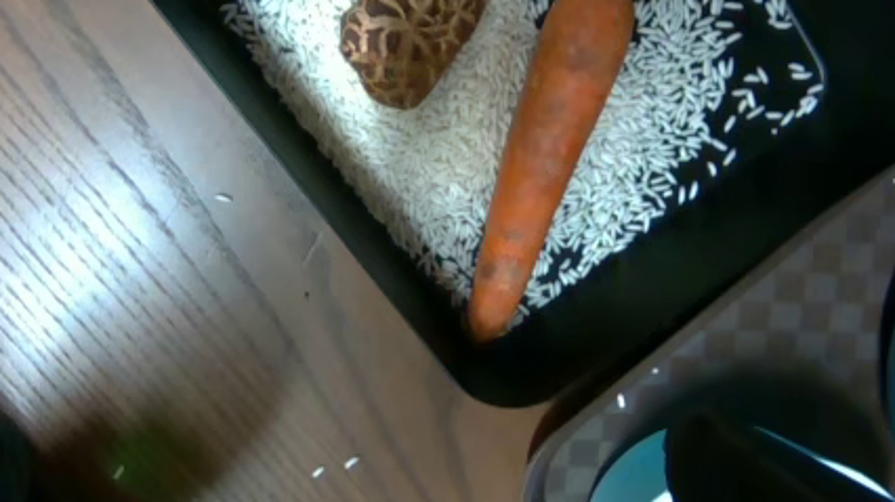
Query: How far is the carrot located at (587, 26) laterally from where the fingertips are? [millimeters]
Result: Right 76 millimeters
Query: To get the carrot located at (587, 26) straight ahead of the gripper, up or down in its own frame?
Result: Up
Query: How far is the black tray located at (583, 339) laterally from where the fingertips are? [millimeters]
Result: Right 87 millimeters
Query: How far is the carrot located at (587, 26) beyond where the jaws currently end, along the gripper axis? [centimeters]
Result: 14.8 centimeters
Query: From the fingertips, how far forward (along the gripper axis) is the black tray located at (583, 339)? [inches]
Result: 5.2 inches
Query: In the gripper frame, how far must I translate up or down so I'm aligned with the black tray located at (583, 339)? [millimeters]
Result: Down 82 millimeters
